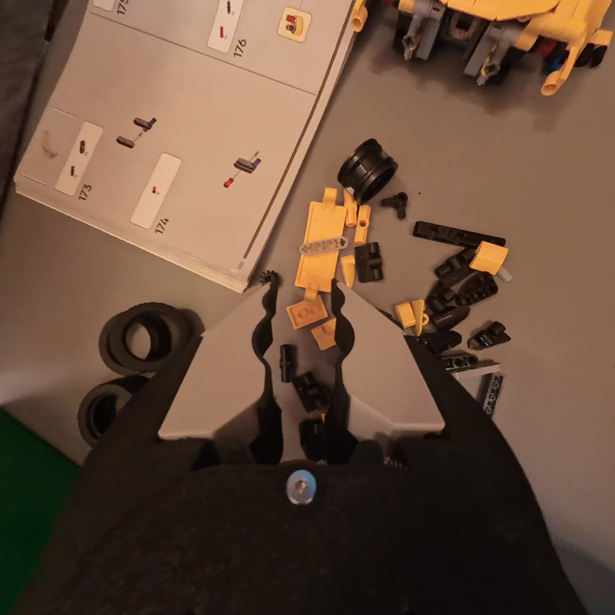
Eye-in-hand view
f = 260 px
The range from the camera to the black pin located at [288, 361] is 16.7 cm.
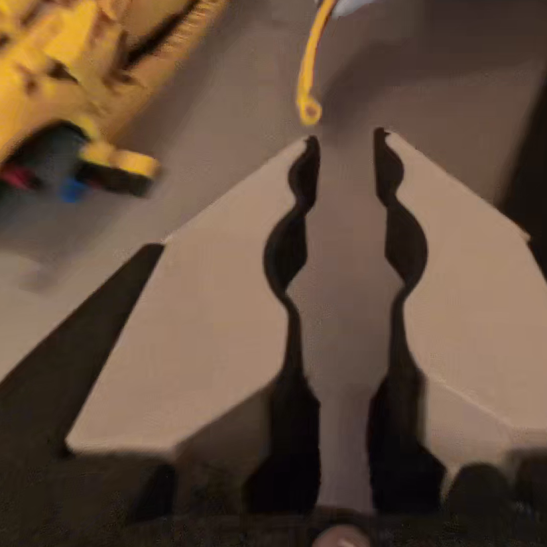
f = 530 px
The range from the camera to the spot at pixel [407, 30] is 23.7 cm.
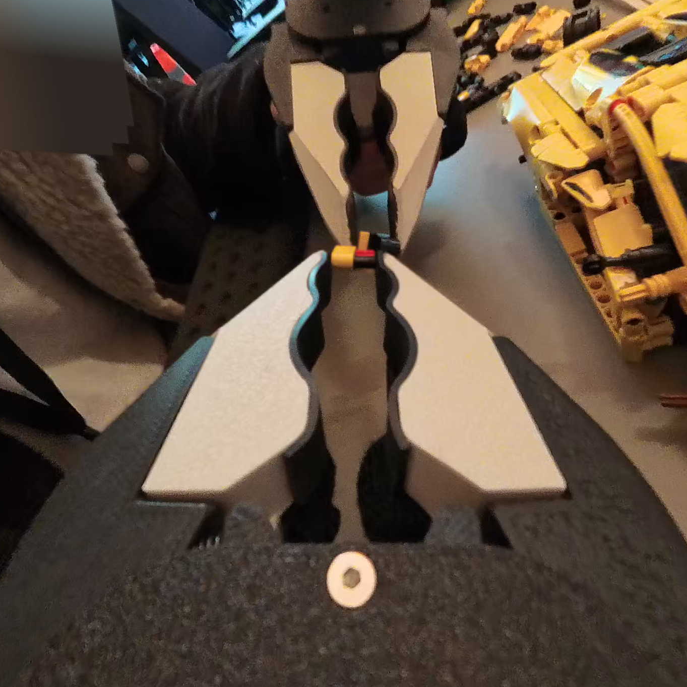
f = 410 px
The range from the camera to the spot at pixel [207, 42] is 105.5 cm.
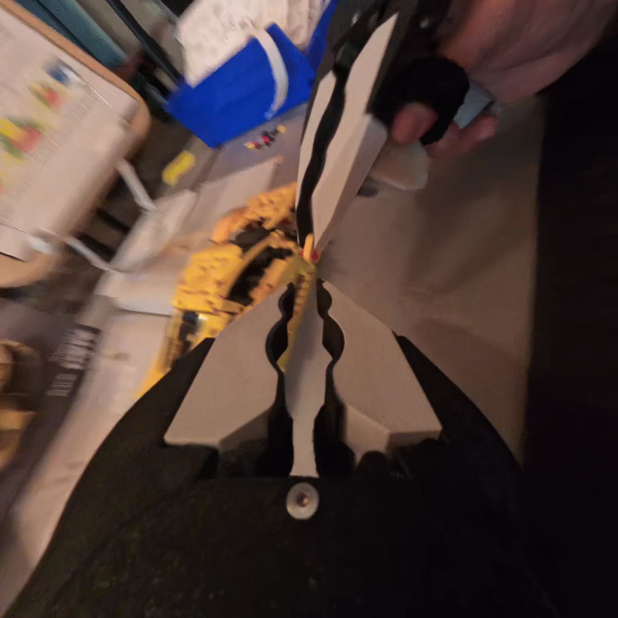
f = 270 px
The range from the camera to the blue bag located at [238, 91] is 43.8 cm.
